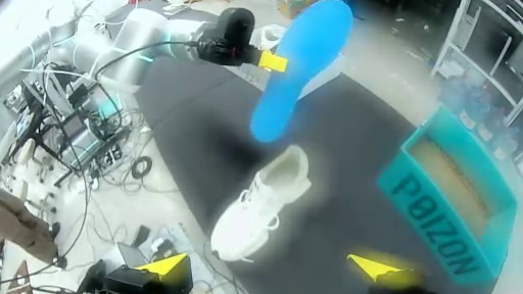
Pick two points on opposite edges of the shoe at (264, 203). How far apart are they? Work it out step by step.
Physical size ≈ 27.7 cm
Opposite edges: (219, 257), (306, 155)
Size in pixels = √((306 − 219)² + (257 − 155)²) = 134 px
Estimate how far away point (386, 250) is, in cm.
44.2
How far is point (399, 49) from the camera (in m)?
2.288
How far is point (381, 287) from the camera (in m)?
0.063
